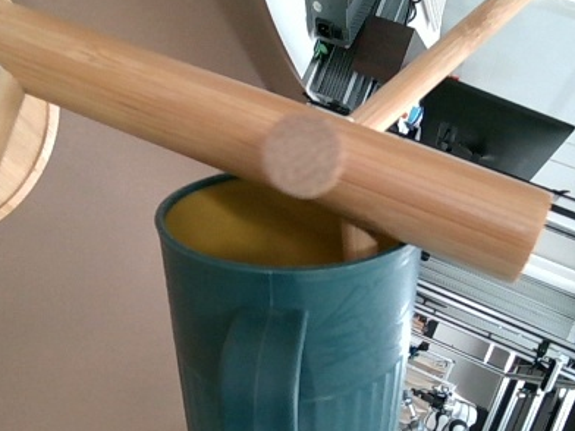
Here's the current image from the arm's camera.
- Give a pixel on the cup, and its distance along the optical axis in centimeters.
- [288, 354], 12 cm
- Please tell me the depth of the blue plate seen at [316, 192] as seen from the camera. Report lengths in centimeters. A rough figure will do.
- No blue plate visible
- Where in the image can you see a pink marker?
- Not visible
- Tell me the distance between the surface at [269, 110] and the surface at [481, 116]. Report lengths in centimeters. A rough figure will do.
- ~122 cm
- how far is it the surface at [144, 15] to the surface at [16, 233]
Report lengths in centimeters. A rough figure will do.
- ~19 cm
